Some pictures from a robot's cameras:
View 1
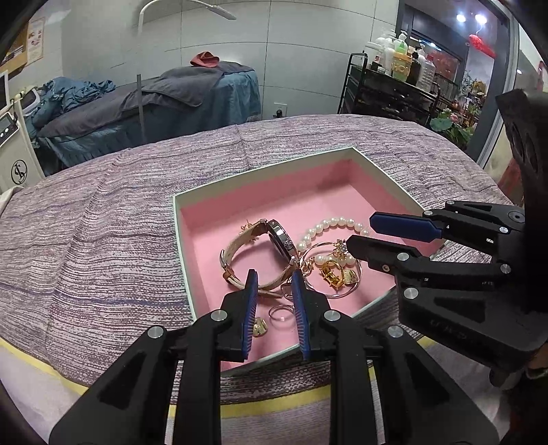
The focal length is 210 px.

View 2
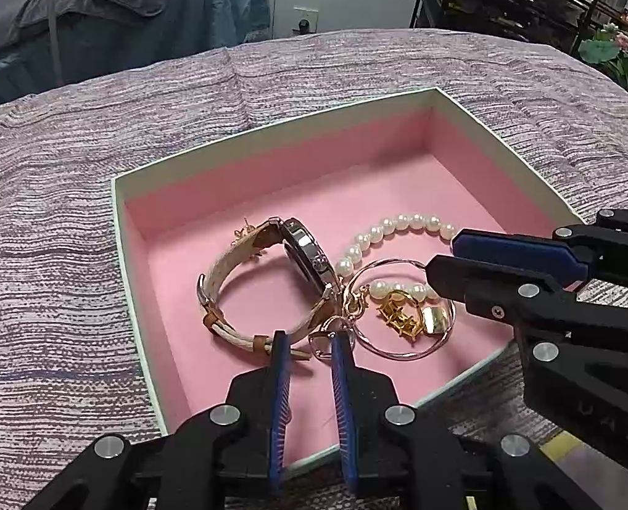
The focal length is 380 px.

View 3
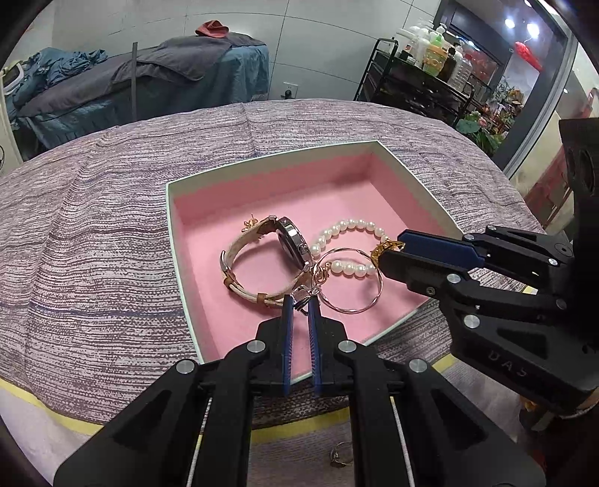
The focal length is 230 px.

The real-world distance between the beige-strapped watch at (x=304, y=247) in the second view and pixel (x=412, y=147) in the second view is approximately 128 millimetres.
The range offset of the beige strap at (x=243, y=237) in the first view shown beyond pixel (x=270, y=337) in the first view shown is 38 millimetres.
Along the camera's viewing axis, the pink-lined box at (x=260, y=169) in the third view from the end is 189 millimetres out.
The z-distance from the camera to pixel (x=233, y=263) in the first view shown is 178 millimetres.
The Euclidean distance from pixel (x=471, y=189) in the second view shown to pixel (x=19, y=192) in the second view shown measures 302 millimetres.
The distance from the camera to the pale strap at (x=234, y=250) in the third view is 160 millimetres.
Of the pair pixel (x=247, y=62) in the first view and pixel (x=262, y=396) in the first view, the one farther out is pixel (x=247, y=62) in the first view.
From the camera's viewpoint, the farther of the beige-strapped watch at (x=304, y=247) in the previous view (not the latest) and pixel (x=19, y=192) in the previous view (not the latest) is pixel (x=19, y=192) in the previous view (not the latest).
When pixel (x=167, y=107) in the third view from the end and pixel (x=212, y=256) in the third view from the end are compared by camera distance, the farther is pixel (x=167, y=107) in the third view from the end.
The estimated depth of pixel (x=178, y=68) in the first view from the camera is 616 millimetres.
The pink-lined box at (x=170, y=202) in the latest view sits 140 millimetres from the camera.
